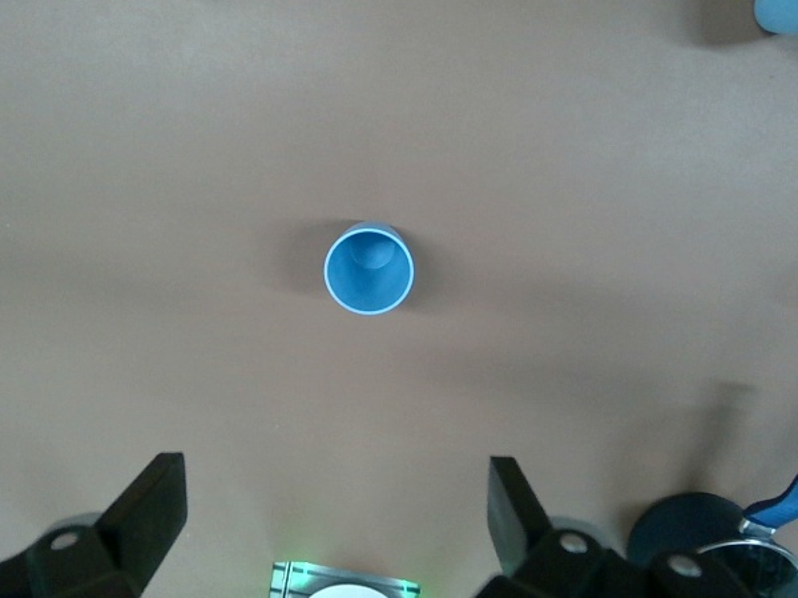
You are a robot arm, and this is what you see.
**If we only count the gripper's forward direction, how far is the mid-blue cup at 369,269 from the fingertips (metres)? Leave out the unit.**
0.395

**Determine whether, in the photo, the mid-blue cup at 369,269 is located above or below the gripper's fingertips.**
above

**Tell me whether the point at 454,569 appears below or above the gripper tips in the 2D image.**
below

